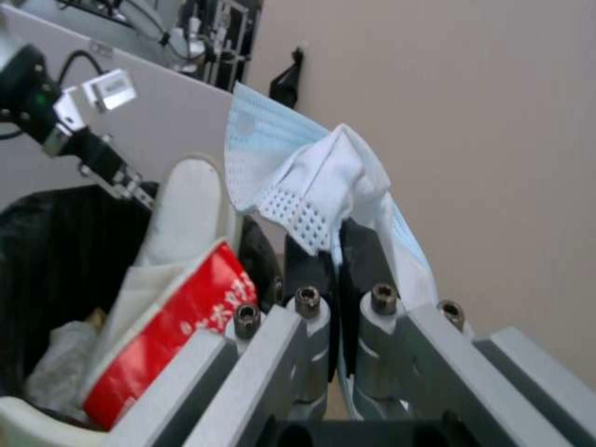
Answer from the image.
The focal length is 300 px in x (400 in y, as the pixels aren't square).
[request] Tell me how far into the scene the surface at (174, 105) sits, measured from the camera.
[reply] 78.6 centimetres.
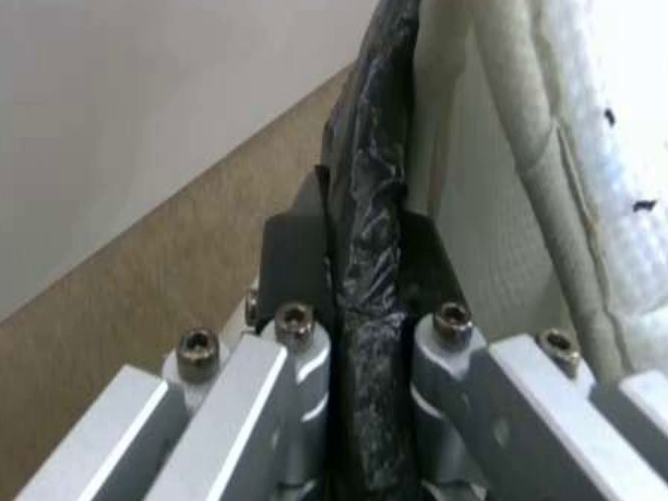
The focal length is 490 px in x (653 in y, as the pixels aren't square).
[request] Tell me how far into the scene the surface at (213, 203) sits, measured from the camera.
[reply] 61.9 centimetres.
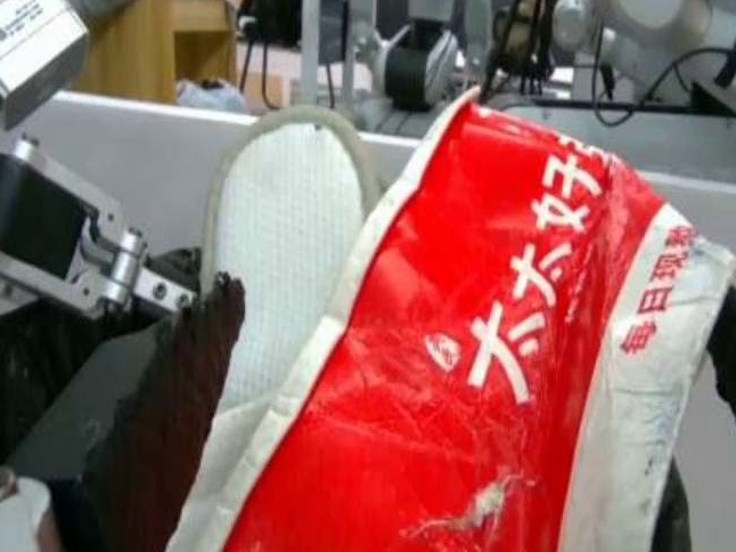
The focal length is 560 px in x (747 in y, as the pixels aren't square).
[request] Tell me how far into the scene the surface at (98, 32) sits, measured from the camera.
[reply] 145.7 centimetres.
